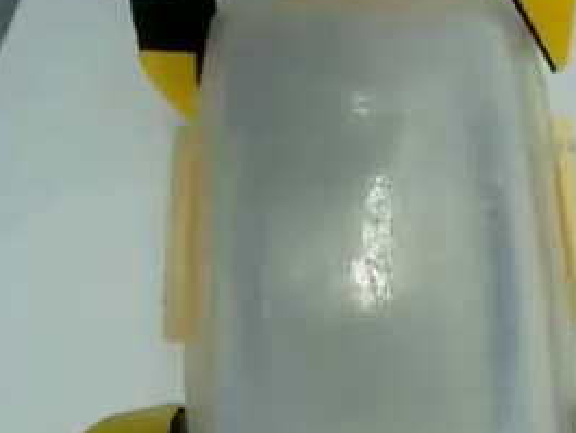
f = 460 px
What distance separates the point at 66,370 from the camera? Report lengths in inches. Answer in JSON.
Answer: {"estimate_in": 7.8}
From where the camera stands, is the point at 74,116 or the point at 520,381 closer? Answer in JSON.
Answer: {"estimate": "point at 520,381"}
what is the distance from camera to the point at 105,347 minus the distance to the point at 407,405
Report lengths in inches. Answer in JSON.
Answer: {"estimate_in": 3.4}
From the camera's point of view, is the point at 327,338 more than 2.1 inches away? Answer in JSON.
Answer: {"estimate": true}
I want to know how far the point at 505,292 is from the camera. Report lengths in inches. Answer in JSON.
Answer: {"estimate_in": 4.5}
